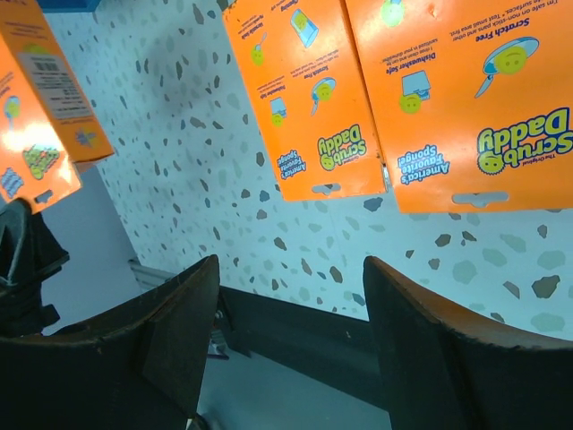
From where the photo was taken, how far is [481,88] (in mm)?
164

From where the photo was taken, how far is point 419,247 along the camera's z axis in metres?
0.274

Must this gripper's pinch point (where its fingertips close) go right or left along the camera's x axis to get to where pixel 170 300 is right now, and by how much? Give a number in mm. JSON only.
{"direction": "left", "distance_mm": 32}

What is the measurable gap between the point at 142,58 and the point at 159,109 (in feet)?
0.207

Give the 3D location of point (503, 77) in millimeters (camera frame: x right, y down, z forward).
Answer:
(94, -64, 157)

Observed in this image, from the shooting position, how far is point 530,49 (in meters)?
0.146

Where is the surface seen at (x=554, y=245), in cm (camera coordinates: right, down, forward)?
(15.6, 1.5, 20.9)

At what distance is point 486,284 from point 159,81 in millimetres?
414

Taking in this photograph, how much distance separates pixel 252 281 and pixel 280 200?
0.511 ft

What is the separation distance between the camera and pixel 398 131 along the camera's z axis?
202 millimetres

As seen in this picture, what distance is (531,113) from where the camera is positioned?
0.154m

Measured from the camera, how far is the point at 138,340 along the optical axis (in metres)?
0.072

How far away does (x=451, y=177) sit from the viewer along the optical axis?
191 millimetres

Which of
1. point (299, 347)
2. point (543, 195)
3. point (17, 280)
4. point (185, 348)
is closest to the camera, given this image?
point (185, 348)

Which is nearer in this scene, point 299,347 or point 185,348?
point 185,348

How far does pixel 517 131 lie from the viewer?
16.1 cm

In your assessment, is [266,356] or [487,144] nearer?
[487,144]

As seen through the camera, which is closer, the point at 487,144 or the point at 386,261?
the point at 487,144

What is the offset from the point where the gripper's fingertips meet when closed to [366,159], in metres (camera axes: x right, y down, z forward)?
(0.048, -0.057, 0.076)

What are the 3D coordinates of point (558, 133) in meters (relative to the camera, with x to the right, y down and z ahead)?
(0.114, -0.037, 0.151)

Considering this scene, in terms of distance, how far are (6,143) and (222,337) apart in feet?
1.412

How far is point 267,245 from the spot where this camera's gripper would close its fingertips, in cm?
26.7

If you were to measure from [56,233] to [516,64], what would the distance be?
80.9 cm

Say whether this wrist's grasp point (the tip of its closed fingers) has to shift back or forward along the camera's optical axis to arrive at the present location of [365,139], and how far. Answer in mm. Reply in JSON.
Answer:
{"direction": "forward", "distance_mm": 70}

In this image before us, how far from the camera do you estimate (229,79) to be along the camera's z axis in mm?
344

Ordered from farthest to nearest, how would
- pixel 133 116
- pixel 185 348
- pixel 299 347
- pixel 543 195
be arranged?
pixel 133 116 > pixel 299 347 > pixel 543 195 > pixel 185 348
